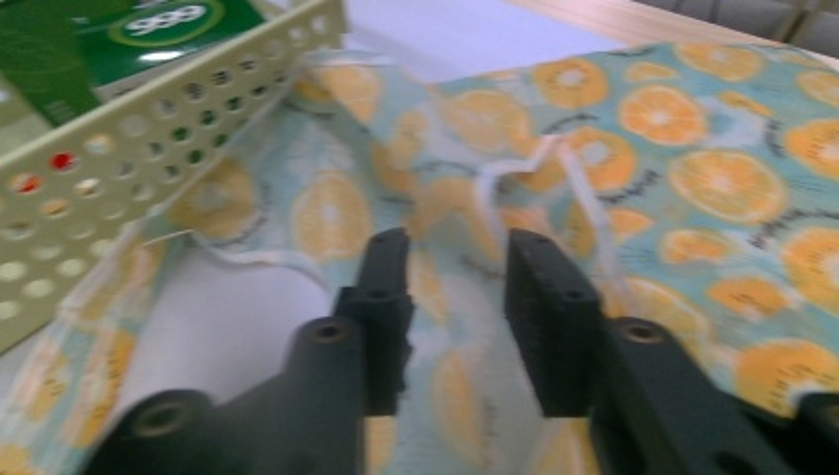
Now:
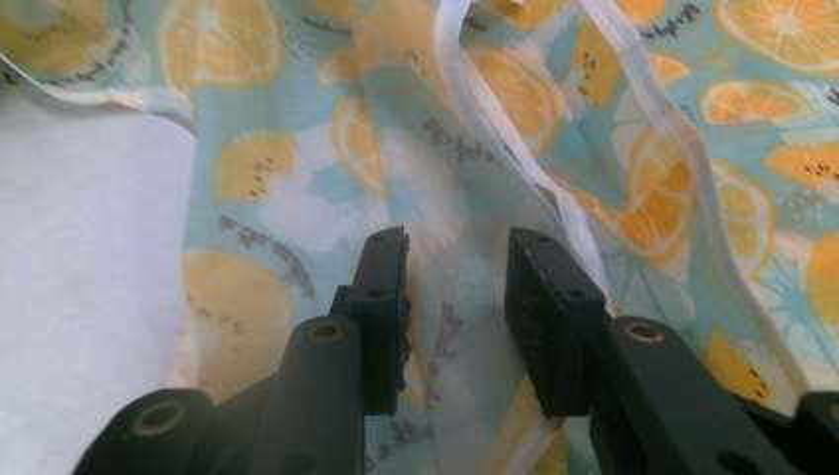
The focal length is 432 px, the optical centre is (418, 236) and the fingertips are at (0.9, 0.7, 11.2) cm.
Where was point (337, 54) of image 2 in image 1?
[403, 219]
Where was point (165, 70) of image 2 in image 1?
[295, 240]
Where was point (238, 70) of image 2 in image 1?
[348, 245]
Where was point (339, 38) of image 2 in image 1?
[406, 207]
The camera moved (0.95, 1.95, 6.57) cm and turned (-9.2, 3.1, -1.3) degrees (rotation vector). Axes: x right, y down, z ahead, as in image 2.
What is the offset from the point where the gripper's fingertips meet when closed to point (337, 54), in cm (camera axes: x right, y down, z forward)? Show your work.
In image 1: (403, 219)
Lens distortion: small
Without the rotation = (403, 219) rotated by (9.2, -3.1, 1.3) degrees = (380, 148)
Disparity in y = 148 − 54 = 94 px
Pixels from centre = 148 − 236 = -88 px
Depth = (focal length × move down − pixels from centre × move ahead) / disparity = (432 × 1.95 − (-88) × 6.57) / 94 = (842.4 − (-578.16)) / 94 = 1420.56 / 94 = 15.1 cm
Right of the camera = (x − centre x) × depth / focal length = (337 − 418) × 15.1 / 432 = -2.8 cm
Down from the camera = (y − centre y) × depth / focal length = (54 − 236) × 15.1 / 432 = -6.4 cm
Offset = (right, down, depth) − fingertips = (-2.8, -6.4, 15.1) − (0.9, 0.7, 11.2) = (-3.7, -7.1, 3.9) cm
Would closing now pinch that exact spot? no
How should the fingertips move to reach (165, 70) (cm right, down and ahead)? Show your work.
In image 1: (295, 240)
Lens distortion: small
Without the rotation = (295, 240) rotated by (9.2, -3.1, 1.3) degrees = (268, 166)
Disparity in x = 268 − 165 = 103 px
Pixels from centre = 268 − 418 = -150 px
Depth = (focal length × move right − pixels from centre × move ahead) / disparity = (432 × 0.95 − (-150) × 6.57) / 103 = (410.4 − (-985.5)) / 103 = 1395.9 / 103 = 13.6 cm
Right of the camera ≈ -8.1 cm
Down from the camera ≈ -5.3 cm
Offset = (right, down, depth) − fingertips = (-8.1, -5.3, 13.6) − (0.9, 0.7, 11.2) = (-9.0, -6.0, 2.4) cm
Would closing now pinch that exact spot? no
